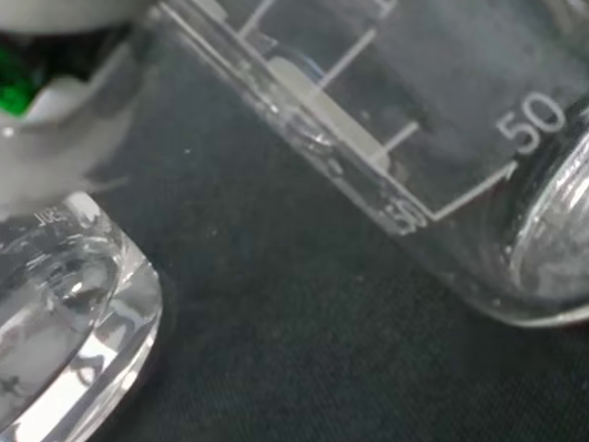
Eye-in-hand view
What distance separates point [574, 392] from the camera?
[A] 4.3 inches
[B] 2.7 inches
A
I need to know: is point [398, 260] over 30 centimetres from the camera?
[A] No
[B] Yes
A
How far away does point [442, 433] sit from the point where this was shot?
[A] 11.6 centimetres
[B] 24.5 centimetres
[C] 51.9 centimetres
A
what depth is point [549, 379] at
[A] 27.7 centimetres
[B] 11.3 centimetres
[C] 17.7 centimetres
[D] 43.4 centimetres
B
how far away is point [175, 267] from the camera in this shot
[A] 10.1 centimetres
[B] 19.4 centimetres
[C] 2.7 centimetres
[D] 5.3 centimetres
B
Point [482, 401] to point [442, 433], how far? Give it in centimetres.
0.6 centimetres
